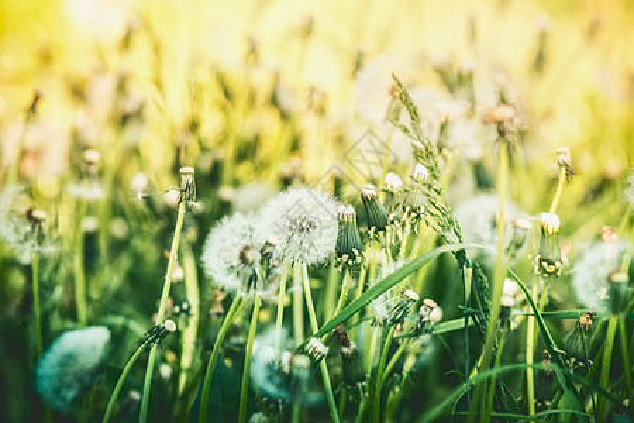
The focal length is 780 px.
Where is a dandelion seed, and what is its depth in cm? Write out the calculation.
Position in the image: (71, 365)
Edges: (45, 402), (100, 326)
Apparent size = √((100 − 45)² + (402 − 326)²) = 94 px
True size ≈ 4.8 cm
Depth = focal length × true size ÷ apparent size = 780 × 4.8 ÷ 94 = 39.8 cm
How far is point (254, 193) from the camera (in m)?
0.566
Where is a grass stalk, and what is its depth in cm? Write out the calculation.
Position in the image: (37, 302)
Edges: (34, 251), (40, 356)
Apparent size = √((40 − 34)² + (356 − 251)²) = 105 px
True size ≈ 5.6 cm
Depth = focal length × true size ÷ apparent size = 780 × 5.6 ÷ 105 = 41.6 cm
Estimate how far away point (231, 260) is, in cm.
40.3
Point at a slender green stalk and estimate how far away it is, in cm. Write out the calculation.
Position in the image: (192, 317)
Edges: (179, 395), (190, 248)
Apparent size = √((190 − 179)² + (395 − 248)²) = 147 px
True size ≈ 8.5 cm
Depth = focal length × true size ÷ apparent size = 780 × 8.5 ÷ 147 = 45.1 cm
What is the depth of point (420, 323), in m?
0.373
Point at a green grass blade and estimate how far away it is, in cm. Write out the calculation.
Position in the image: (386, 286)
Edges: (296, 348), (476, 244)
Apparent size = √((476 − 296)² + (348 − 244)²) = 208 px
True size ≈ 9.4 cm
Depth = focal length × true size ÷ apparent size = 780 × 9.4 ÷ 208 = 35.2 cm
